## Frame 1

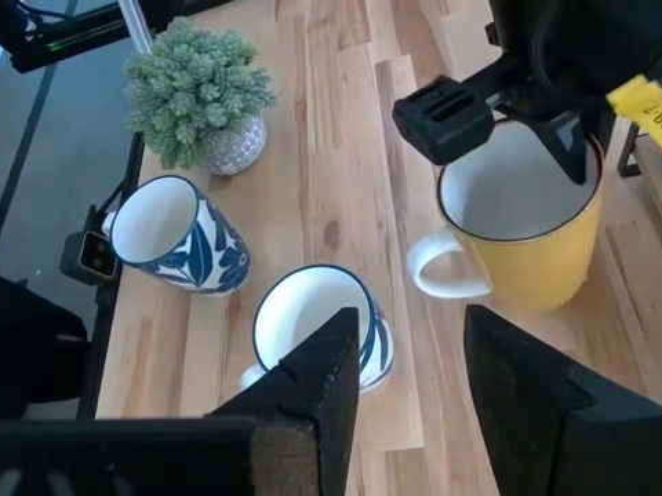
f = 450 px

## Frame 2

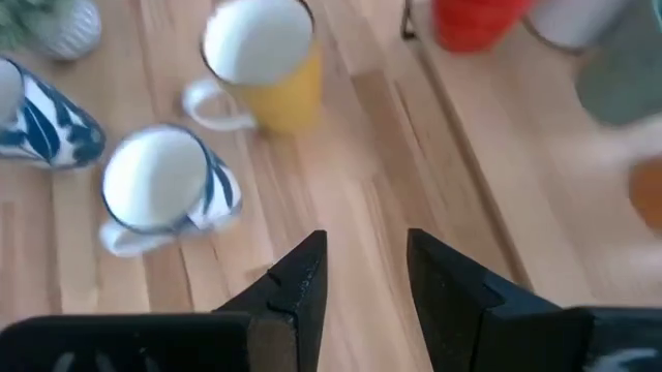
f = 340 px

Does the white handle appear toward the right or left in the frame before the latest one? right
